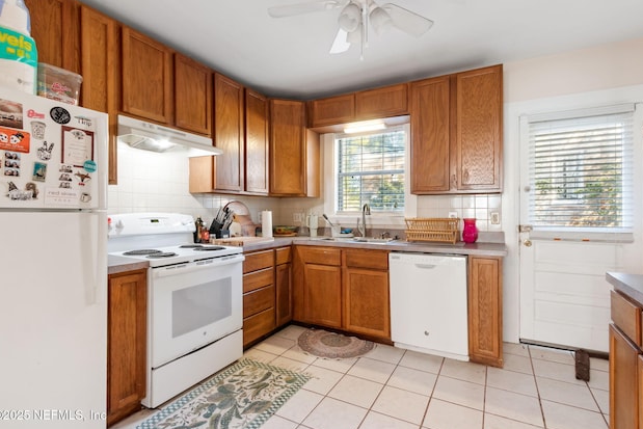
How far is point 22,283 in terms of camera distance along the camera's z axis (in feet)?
3.94

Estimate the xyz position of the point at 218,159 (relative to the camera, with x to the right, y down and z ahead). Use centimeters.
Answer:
(-90, -48, 273)

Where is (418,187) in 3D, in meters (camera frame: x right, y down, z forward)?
(0.88, -0.25, 2.83)

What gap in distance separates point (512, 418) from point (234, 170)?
8.84 feet

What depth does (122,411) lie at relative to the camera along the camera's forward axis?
1.76m

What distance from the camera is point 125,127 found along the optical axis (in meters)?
1.98

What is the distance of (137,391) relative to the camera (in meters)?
1.81

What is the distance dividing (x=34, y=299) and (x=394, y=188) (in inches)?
114

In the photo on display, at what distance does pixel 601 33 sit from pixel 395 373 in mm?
2914

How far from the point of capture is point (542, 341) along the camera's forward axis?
2638mm

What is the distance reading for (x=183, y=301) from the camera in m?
2.00

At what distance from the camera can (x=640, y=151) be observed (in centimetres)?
233

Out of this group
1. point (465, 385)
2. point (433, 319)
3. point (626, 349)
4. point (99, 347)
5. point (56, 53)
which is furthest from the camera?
point (433, 319)

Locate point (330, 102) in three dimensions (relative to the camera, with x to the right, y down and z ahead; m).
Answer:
(0.10, -1.16, 3.21)

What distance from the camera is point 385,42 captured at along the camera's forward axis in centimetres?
235

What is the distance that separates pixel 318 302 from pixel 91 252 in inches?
77.7

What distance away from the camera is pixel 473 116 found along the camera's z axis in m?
2.60

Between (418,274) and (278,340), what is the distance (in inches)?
54.0

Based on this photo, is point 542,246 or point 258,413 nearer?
point 258,413

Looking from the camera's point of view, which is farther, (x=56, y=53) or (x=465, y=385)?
(x=465, y=385)

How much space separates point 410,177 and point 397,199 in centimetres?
39

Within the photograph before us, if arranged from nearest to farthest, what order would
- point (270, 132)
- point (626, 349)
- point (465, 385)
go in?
1. point (626, 349)
2. point (465, 385)
3. point (270, 132)

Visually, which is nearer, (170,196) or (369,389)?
(369,389)
